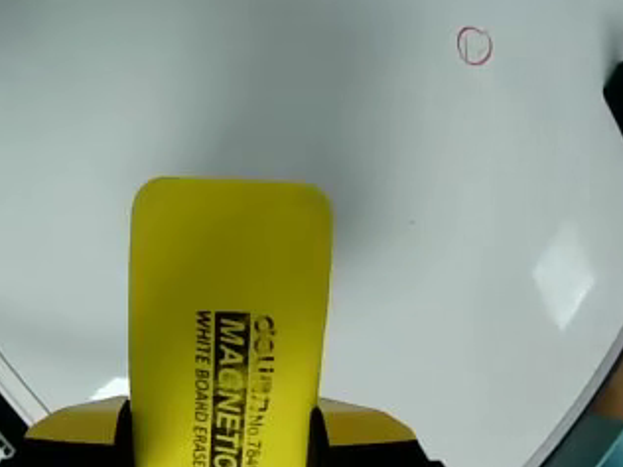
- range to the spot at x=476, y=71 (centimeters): 24.2
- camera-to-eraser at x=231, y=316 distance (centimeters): 8.9
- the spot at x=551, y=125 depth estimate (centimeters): 25.7
